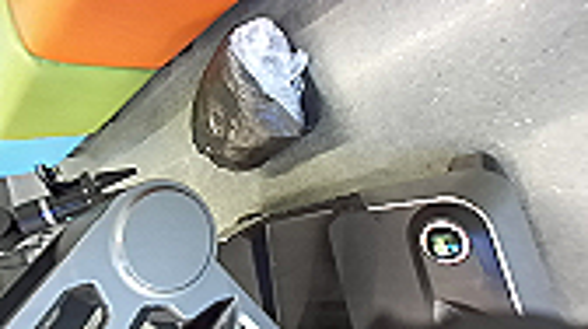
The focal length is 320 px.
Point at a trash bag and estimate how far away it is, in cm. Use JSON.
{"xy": [246, 117], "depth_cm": 69.0}
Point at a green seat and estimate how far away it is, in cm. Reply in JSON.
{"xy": [61, 99], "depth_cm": 97.4}
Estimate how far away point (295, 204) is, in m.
0.89
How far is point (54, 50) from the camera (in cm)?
75.8
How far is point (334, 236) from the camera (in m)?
0.51
